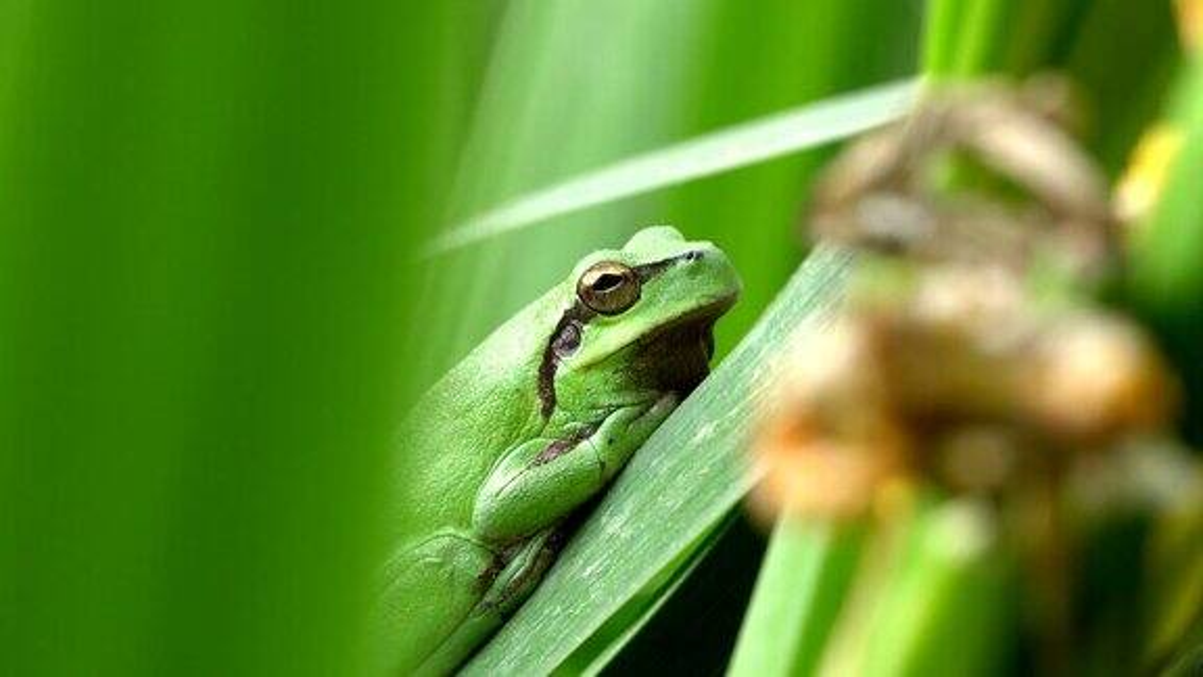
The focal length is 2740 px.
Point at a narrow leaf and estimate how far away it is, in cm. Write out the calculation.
Pixel: (694, 159)
Opposite edges: (431, 243), (915, 92)
Apparent span = √((915 − 431)² + (243 − 92)²) = 507 px
True span ≈ 4.2 cm
Depth = focal length × true span ÷ apparent span = 2740 × 4.2 ÷ 507 = 22.7 cm
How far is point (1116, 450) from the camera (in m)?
0.16
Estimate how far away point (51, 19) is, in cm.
16.3
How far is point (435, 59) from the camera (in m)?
0.16
